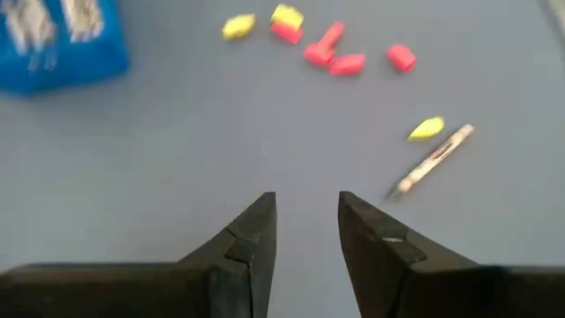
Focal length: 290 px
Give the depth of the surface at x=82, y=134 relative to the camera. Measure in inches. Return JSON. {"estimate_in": 9}
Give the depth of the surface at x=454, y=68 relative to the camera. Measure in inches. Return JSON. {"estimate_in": 10}
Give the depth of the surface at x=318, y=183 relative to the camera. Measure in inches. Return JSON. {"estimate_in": 9}
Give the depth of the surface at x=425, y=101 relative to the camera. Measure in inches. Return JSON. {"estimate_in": 9}
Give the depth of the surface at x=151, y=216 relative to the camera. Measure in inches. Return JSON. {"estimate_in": 8}
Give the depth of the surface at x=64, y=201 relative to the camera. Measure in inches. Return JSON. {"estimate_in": 8}
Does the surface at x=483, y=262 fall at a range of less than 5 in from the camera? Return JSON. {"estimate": false}
